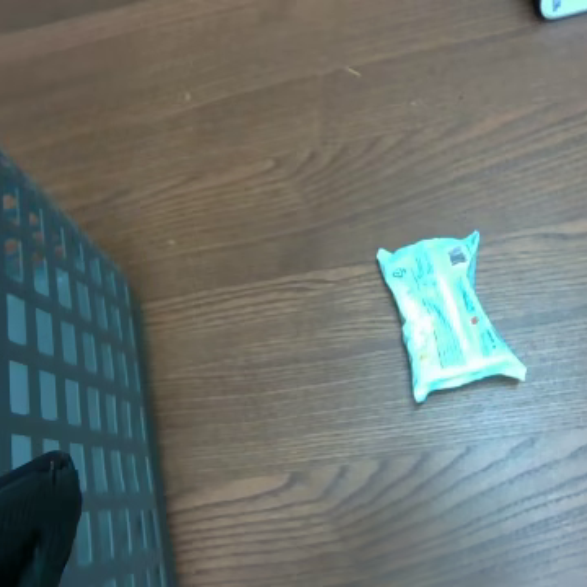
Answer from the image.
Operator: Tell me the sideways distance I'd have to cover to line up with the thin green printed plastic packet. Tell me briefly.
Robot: 3.1 in right, roughly.
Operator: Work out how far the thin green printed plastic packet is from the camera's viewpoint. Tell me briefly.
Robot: 15.3 in.
